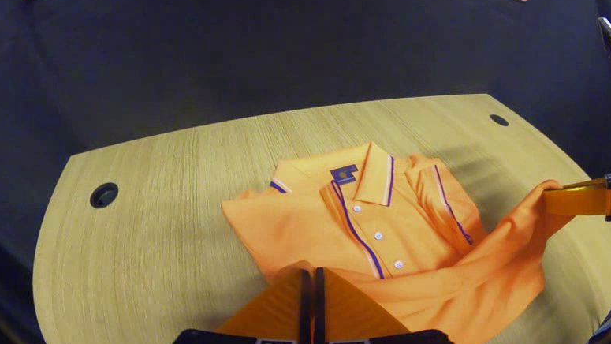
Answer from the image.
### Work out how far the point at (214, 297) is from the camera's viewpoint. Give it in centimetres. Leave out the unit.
21.6

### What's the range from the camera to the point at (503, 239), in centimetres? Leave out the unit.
19.7

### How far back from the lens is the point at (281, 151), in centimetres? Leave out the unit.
38.7

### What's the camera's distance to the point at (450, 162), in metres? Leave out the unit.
0.376

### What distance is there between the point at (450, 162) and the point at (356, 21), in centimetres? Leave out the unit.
31.1

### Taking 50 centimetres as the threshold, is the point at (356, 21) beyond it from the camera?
no

